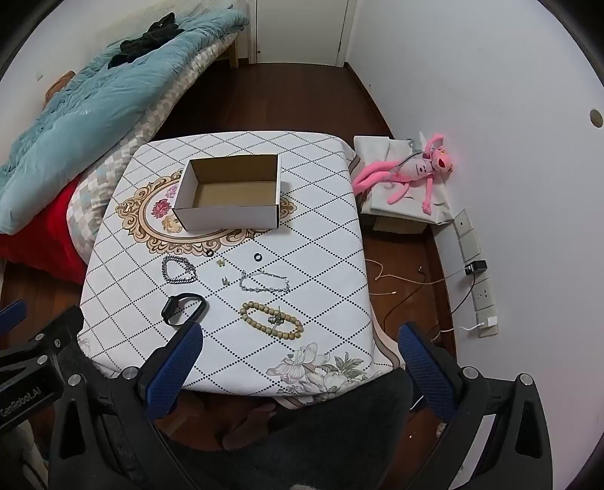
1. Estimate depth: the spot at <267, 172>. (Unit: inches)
approximately 16.8 in
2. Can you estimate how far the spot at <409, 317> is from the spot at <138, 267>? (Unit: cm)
approximately 86.8 cm
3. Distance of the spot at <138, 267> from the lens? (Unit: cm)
approximately 35.5 cm
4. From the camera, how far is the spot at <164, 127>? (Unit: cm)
approximately 115.1 cm
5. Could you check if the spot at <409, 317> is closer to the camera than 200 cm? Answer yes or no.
yes
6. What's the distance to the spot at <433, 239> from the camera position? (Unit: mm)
approximately 856 mm
